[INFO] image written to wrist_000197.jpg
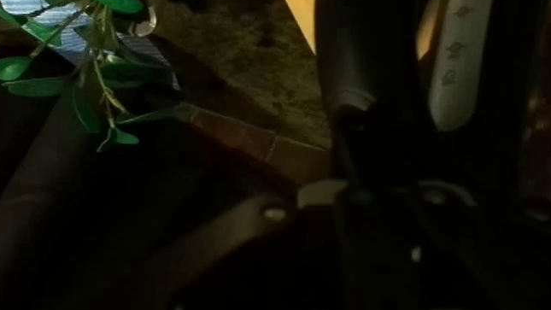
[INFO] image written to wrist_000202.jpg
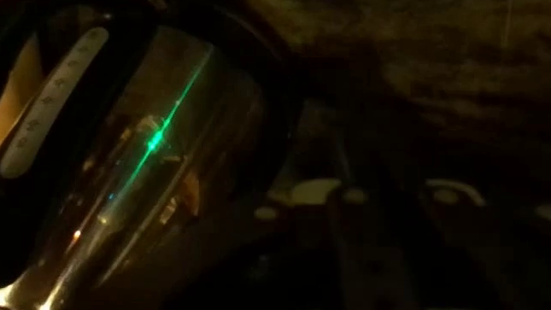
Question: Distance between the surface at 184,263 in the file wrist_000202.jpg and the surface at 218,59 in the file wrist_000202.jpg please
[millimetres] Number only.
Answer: 256

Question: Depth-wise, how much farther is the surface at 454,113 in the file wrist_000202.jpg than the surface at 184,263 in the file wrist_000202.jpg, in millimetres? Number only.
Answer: 281

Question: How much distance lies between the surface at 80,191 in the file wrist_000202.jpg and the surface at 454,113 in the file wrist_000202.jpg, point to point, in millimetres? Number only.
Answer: 231

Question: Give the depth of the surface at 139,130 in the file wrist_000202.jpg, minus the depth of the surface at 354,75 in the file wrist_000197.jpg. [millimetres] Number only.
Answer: 172

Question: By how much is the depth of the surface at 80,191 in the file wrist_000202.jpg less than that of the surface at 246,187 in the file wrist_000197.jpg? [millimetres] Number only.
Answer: 326

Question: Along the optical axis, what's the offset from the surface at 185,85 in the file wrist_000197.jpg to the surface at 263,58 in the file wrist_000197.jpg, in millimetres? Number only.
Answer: -110

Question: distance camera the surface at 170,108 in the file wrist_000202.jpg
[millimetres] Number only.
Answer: 345

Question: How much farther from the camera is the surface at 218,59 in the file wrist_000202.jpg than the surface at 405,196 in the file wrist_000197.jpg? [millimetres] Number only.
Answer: 228

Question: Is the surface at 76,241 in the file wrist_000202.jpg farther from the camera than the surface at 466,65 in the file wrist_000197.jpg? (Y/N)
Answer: Y

